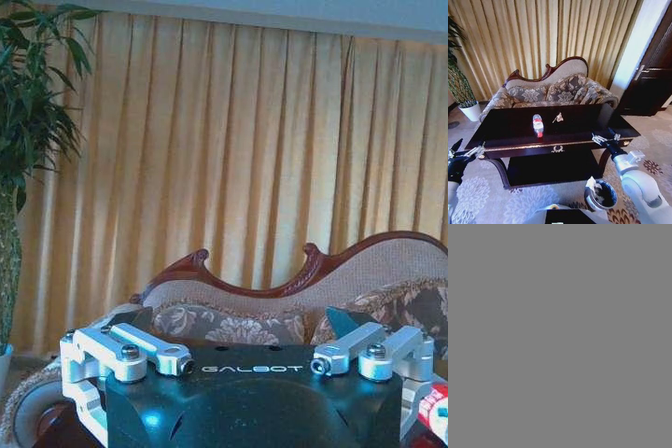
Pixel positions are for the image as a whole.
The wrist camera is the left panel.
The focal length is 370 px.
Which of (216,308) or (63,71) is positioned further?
(63,71)

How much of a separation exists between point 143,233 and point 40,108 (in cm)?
98.7

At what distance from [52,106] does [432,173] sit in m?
2.38

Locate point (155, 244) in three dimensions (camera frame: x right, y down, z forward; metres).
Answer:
(-0.456, 0.139, 2.432)

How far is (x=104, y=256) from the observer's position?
2.42 meters

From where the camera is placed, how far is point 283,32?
2444 mm

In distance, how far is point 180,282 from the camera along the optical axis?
1837 millimetres

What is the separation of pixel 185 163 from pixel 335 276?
3.894ft

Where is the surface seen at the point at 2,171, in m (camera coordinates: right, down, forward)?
(-1.042, -0.243, 1.707)

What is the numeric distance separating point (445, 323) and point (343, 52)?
181.5cm

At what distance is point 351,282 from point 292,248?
639mm

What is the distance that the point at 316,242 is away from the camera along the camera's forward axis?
2.41 m

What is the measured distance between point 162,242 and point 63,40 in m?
1.45

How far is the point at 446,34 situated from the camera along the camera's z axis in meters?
2.28

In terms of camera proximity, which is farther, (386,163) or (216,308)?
(386,163)

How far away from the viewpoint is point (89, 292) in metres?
2.42

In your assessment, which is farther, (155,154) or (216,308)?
(155,154)

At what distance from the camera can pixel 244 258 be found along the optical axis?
7.998 feet

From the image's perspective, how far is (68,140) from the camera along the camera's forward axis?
1.96 meters

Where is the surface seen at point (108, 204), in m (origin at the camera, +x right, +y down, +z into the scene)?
(-0.762, -0.127, 2.416)

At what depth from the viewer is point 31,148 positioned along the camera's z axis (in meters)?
1.64
